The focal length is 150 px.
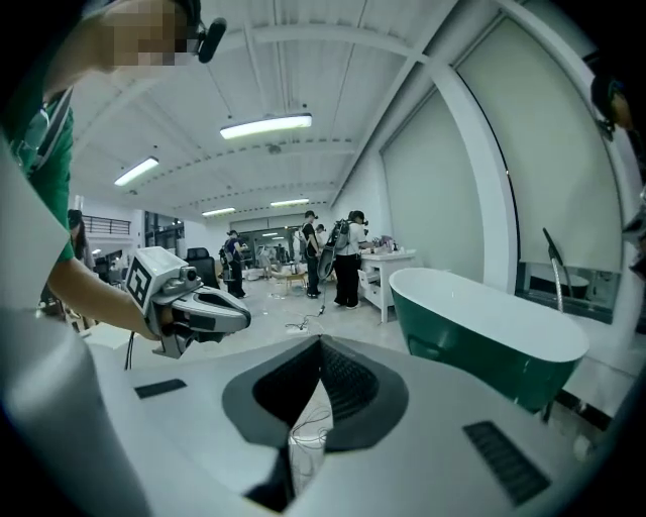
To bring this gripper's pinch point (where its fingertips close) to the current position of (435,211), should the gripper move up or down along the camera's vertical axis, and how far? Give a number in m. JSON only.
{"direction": "up", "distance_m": 0.617}

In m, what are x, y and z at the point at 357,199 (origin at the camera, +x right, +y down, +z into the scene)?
(0.811, -1.419, 3.313)

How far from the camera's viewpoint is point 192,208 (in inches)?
157.57

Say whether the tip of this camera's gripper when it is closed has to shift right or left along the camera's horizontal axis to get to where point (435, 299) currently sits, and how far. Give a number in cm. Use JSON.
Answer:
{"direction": "right", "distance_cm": 92.4}

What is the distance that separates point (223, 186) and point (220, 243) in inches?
73.54

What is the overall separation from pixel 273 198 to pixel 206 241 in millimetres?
2636

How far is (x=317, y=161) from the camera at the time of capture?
3072mm

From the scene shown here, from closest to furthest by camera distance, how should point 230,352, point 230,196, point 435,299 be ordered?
point 435,299
point 230,352
point 230,196

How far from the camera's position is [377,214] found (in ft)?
8.308

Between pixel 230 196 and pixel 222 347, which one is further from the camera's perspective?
pixel 230 196

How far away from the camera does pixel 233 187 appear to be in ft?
11.957

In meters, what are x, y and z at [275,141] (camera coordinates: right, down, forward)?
(-0.838, -2.111, 2.229)

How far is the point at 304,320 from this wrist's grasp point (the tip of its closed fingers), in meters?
2.028

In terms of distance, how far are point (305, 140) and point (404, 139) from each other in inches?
65.76

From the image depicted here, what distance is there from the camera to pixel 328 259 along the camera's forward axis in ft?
6.963

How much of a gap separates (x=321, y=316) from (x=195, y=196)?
15.654ft

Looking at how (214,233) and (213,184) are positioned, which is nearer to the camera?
(213,184)

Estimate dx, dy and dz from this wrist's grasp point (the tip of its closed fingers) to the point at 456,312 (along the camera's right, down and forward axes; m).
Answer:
(1.004, 0.329, 0.779)

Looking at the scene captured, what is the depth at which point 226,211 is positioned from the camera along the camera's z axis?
4363 millimetres

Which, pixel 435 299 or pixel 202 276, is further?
pixel 202 276

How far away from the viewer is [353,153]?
2.589 meters

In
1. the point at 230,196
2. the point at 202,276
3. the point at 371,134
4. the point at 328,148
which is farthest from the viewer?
the point at 230,196

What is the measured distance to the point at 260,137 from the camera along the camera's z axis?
2.054 metres

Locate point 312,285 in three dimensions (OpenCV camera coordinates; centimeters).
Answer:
(-19.3, 46.0, 287.9)

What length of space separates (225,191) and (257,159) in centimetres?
209.5

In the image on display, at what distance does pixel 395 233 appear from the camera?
91.87 inches

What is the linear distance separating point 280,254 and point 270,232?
30.72 inches
